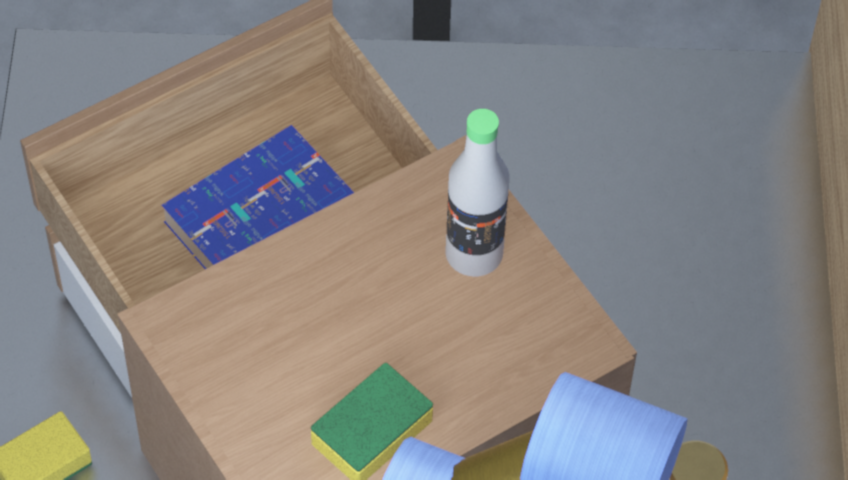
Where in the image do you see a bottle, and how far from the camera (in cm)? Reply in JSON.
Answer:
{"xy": [477, 200], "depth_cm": 233.8}

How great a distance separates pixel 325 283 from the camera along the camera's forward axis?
8.028ft

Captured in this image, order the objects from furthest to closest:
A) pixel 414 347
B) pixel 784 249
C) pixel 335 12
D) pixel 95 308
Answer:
pixel 335 12
pixel 784 249
pixel 95 308
pixel 414 347

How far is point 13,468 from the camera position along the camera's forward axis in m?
2.615

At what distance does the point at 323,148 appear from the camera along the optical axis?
270.8 cm

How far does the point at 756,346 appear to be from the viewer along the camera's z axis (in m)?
2.758

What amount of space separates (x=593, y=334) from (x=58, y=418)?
63.1cm

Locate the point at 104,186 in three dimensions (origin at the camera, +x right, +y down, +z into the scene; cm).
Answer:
(-35.8, -6.0, 267.4)

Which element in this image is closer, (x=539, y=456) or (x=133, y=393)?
(x=539, y=456)

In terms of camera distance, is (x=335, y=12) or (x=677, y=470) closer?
(x=677, y=470)

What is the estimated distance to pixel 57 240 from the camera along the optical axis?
2.678 meters

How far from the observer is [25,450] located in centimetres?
262.7

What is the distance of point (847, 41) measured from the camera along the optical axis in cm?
274.6

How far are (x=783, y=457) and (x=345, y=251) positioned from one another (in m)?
0.578

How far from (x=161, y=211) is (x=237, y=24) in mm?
1449

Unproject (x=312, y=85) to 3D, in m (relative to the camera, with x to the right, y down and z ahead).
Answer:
(-0.129, -0.179, 2.756)

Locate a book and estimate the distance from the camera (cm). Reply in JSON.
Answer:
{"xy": [253, 198], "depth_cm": 262.8}

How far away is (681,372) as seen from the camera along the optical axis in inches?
107.76

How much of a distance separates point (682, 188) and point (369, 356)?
627 millimetres
